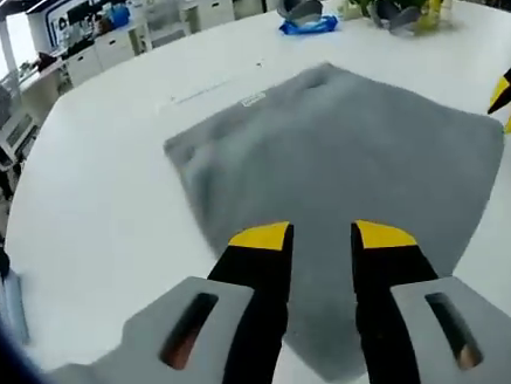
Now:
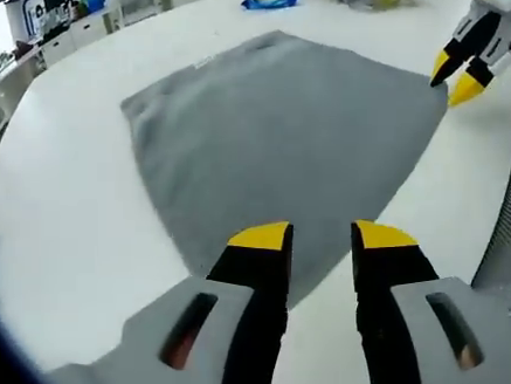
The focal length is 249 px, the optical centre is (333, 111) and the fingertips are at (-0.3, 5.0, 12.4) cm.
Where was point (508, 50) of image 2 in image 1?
out of view
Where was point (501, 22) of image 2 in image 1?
out of view
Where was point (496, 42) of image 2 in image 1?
out of view
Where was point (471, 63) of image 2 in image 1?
out of view
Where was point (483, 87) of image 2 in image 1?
out of view
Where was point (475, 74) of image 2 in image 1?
out of view
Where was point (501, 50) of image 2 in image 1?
out of view
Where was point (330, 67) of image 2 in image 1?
[388, 107]
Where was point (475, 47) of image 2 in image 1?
out of view
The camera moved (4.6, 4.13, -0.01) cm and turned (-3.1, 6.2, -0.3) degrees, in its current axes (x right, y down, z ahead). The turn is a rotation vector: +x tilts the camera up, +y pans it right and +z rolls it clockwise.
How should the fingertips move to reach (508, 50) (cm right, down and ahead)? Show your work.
Same point in image 1: out of view, so can't triangulate
Depth by eye ≈ 21.4 cm
Right of the camera ≈ 19.0 cm
Down from the camera ≈ -6.5 cm
Offset = (right, down, depth) - fingertips = (19.0, -6.5, 21.4) - (-0.3, 5.0, 12.4) = (19.3, -11.5, 9.0) cm
Between the fingers? no
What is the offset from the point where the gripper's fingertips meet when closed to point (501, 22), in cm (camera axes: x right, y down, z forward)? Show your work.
Same point in image 1: out of view, so can't triangulate
Depth by eye ≈ 21.8 cm
Right of the camera ≈ 18.8 cm
Down from the camera ≈ -9.9 cm
Offset = (right, down, depth) - fingertips = (18.8, -9.9, 21.8) - (-0.3, 5.0, 12.4) = (19.1, -14.9, 9.4) cm
Between the fingers? no
